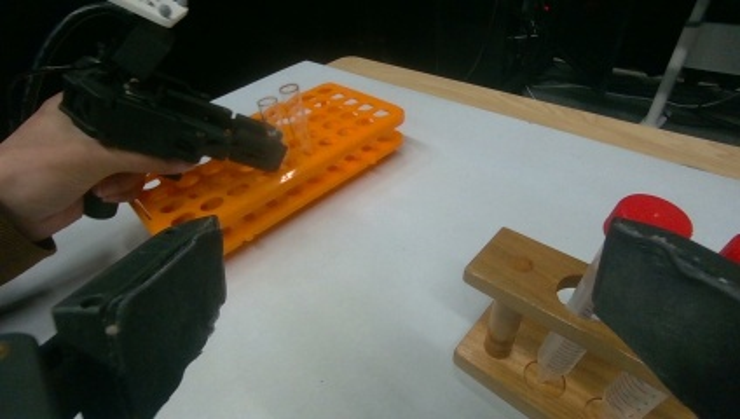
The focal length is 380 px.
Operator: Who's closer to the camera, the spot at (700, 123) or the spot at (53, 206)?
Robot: The spot at (53, 206).
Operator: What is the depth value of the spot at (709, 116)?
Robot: About 58.3 inches.
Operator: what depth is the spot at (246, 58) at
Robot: About 48.5 inches.
